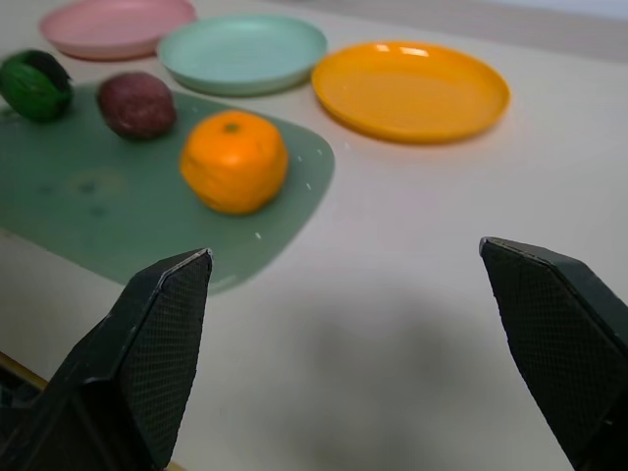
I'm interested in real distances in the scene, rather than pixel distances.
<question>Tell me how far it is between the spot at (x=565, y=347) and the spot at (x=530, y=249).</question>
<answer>roughly 0.023 m</answer>
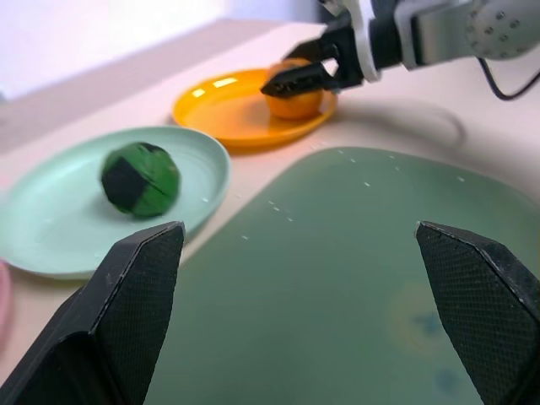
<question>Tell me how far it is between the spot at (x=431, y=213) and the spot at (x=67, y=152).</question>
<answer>roughly 0.337 m</answer>
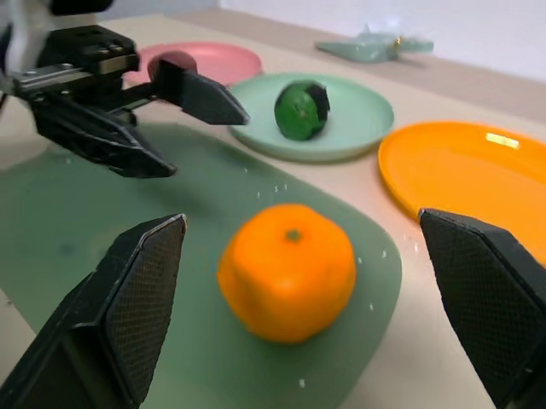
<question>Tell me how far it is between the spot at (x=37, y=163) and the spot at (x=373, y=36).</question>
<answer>roughly 0.610 m</answer>
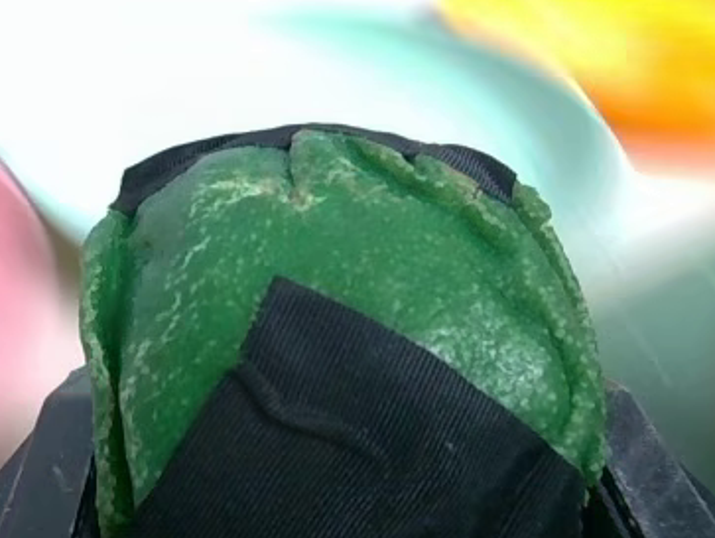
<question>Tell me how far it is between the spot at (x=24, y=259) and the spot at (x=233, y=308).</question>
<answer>roughly 0.145 m</answer>
